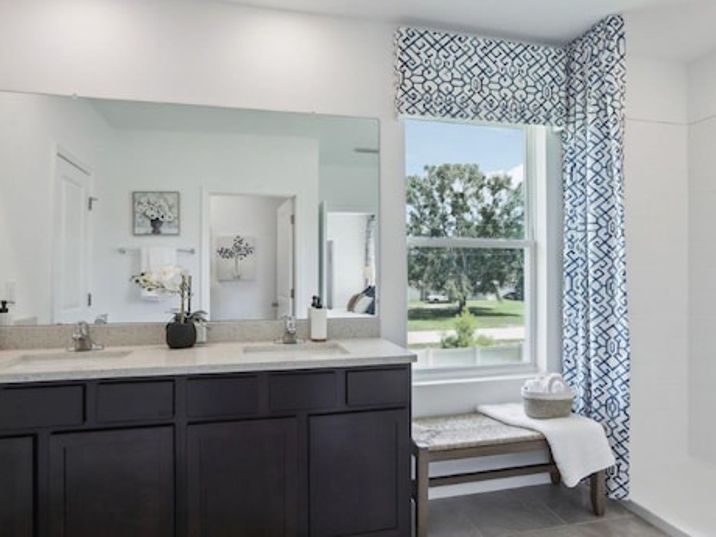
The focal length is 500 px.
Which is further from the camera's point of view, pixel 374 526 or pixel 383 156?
pixel 383 156

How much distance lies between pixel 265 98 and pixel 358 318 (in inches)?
49.8

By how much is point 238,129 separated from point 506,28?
1.60 meters

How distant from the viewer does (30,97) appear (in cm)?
238

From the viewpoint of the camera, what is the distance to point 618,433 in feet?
8.93

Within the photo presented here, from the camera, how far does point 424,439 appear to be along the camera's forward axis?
249 centimetres

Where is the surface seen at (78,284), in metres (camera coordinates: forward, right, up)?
(2.44, -1.35, -0.08)

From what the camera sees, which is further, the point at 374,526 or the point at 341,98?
the point at 341,98

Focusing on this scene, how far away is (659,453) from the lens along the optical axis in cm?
321

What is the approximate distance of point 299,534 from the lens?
2.12m

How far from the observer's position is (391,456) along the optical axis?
2.23 metres

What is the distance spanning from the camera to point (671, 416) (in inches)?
128

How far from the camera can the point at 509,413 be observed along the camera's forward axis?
9.36 ft

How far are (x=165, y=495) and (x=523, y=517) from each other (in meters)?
1.82

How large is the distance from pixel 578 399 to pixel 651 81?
2.07 metres

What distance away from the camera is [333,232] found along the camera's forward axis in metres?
2.73

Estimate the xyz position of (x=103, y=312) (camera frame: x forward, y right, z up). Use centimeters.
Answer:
(246, -125, -21)

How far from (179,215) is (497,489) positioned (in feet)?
7.84

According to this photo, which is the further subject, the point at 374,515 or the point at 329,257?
the point at 329,257

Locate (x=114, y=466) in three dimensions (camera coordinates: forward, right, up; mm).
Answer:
(1939, -940, -762)

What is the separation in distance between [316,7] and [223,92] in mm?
657
